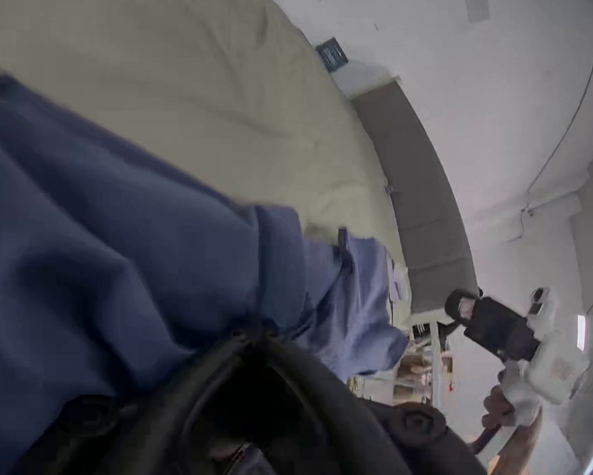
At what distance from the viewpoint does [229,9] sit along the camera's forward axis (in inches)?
7.66

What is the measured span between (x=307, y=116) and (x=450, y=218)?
785 mm

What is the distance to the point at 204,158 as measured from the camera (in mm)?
121

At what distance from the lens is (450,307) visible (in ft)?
0.75

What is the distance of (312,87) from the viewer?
41.4 cm

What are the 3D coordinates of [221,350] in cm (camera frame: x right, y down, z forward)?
(-2.6, 4.2, 7.9)

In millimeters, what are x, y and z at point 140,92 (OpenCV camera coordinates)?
(-76, -73, 87)

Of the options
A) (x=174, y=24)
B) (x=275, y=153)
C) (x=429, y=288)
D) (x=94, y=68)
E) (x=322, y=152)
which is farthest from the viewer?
(x=429, y=288)

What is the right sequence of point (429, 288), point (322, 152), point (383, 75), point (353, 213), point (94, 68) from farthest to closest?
point (383, 75)
point (429, 288)
point (353, 213)
point (322, 152)
point (94, 68)

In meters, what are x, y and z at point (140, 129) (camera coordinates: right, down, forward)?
(-0.071, -0.050, 0.086)

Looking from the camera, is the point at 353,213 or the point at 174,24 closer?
the point at 174,24

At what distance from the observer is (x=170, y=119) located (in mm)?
103

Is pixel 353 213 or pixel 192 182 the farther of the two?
pixel 353 213

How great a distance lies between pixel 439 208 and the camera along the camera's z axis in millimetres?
854

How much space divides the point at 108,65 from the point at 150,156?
0.184ft

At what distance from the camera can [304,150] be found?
0.891 feet

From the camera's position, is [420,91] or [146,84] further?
[420,91]

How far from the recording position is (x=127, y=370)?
61 millimetres

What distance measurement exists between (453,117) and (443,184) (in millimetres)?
1082

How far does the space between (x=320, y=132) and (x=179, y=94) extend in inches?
11.23

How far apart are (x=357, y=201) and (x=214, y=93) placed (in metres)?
0.37

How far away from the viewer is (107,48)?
67 mm

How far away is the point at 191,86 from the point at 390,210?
0.87 metres
